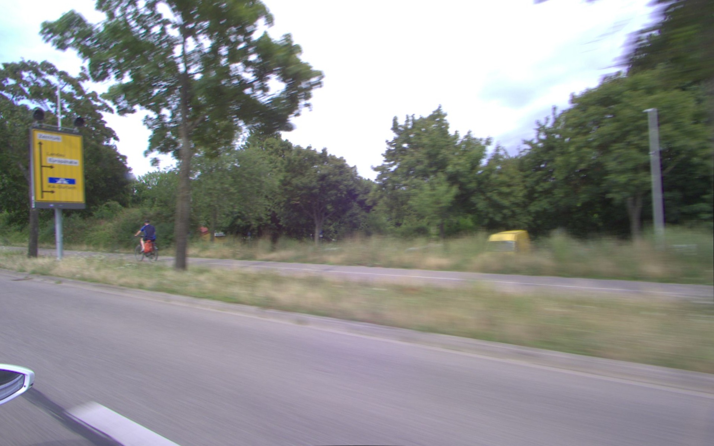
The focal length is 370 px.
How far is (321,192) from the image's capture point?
1421 inches

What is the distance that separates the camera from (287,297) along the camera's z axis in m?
7.09

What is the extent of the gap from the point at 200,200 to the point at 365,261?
14155 millimetres

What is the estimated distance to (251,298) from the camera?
23.9 ft

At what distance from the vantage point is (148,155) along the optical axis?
1371cm

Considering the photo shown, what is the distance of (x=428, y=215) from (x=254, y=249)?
8.92 metres

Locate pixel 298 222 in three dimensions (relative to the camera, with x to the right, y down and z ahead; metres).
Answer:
(-6.34, -0.71, 39.28)

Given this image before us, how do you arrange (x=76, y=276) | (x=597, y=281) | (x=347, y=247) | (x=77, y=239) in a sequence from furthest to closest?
(x=77, y=239) > (x=347, y=247) > (x=76, y=276) > (x=597, y=281)

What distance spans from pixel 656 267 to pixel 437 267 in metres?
5.61

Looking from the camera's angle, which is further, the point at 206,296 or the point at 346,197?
the point at 346,197

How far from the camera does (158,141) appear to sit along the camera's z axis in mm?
13204

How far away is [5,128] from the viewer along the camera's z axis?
17.5 metres

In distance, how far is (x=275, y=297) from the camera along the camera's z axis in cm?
715

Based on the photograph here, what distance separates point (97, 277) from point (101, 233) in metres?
18.8

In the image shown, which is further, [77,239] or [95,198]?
[95,198]

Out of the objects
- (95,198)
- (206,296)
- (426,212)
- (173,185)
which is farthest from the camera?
(95,198)

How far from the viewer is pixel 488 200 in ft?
92.4

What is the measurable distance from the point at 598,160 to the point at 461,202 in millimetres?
9634

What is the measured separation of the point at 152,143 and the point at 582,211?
28.4m

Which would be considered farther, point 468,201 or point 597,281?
point 468,201

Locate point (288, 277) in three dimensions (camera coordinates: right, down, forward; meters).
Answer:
(-1.84, 1.21, 9.76)

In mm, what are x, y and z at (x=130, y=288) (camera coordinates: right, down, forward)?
(-5772, 1443, 9298)

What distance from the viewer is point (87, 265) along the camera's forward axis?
1261cm
